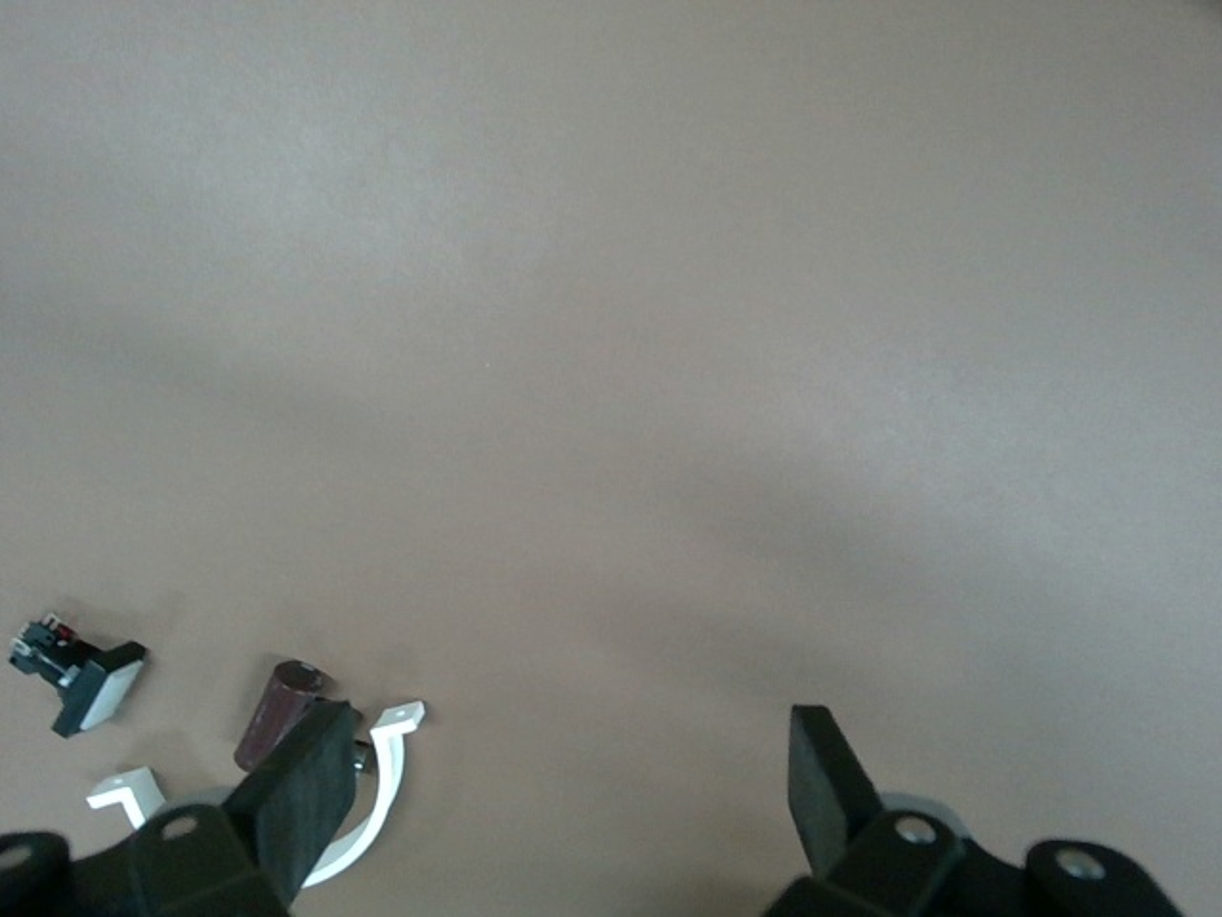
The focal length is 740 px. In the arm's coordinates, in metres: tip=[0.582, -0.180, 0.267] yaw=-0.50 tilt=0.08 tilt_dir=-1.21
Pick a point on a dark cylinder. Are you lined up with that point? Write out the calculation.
Dark cylinder: at (294, 686)
Where the gripper would land: (570, 507)
Error right in the picture: about -0.163 m
Error up in the picture: about -0.097 m
Picture right, in the arm's axes = (cos(yaw), sin(yaw)) = (cos(-0.50), sin(-0.50)) = (0.878, -0.479)
Picture up, in the arm's axes = (-sin(yaw), cos(yaw)) = (0.479, 0.878)
Move = error right * picture right + error up * picture up = -0.163 * (0.878, -0.479) + (-0.097) * (0.479, 0.878) = (-0.190, -0.007) m
Target = tip + move = (0.582, -0.180) + (-0.190, -0.007) = (0.392, -0.187) m
Length of the move = sqrt((-0.190)^2 + (-0.007)^2) = 0.190 m
Lined up (within 0.02 m)? 0.190 >= 0.02, so no
